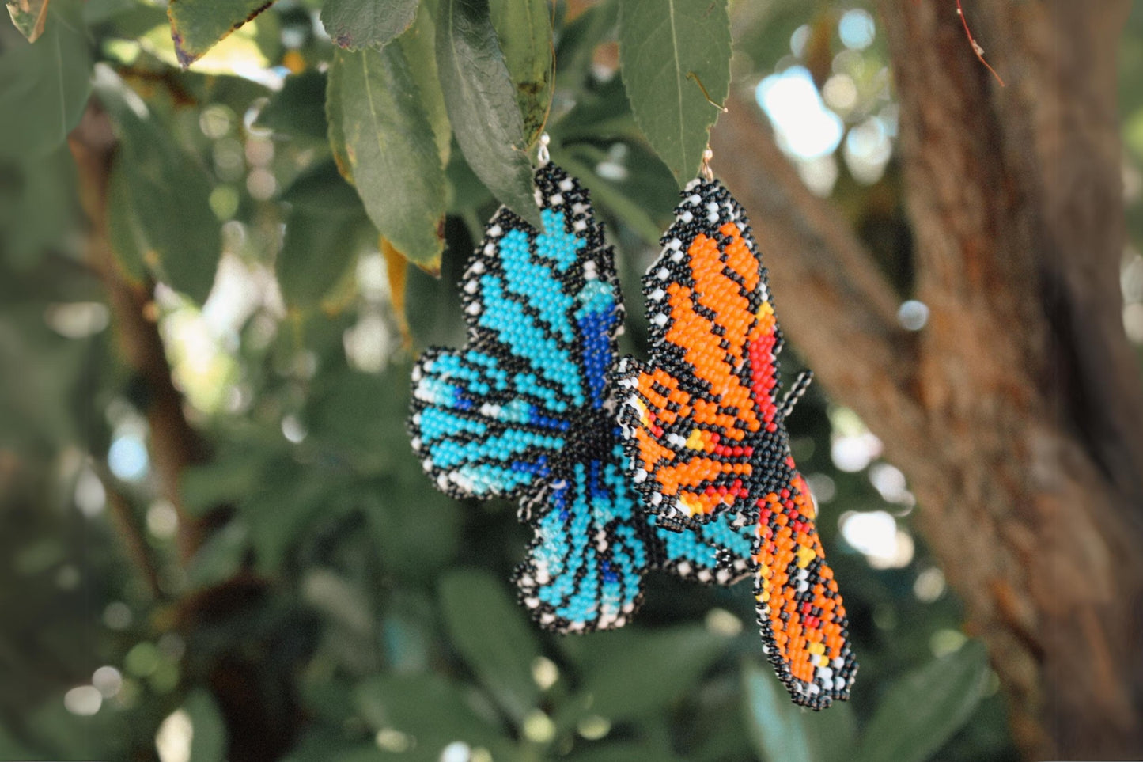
From where the picture was taken, the orange beaded butterfly earring seen at column 732, row 433 is about 185 millimeters away.
Relative to the camera, the green leaf seen at column 162, row 192 sits at a depth of 253 millimeters.
Going straight from the green leaf seen at column 162, row 192 to the point at column 669, row 653 covers 155 millimeters.
The vector from the orange beaded butterfly earring seen at column 732, row 433 to the point at column 608, row 122 has a length of 82 millimeters.
A string stretched from the point at column 1105, row 202 to the point at column 1028, row 501 would measure 70 millimeters.
Measured from the camera, the point at column 1028, row 501 sits behind the point at column 608, row 122 by 38 millimeters.
The point at column 1105, row 202 sits 283 millimeters from the camera.
Judging by eye, the point at column 669, row 653 is 300 millimeters from the camera.
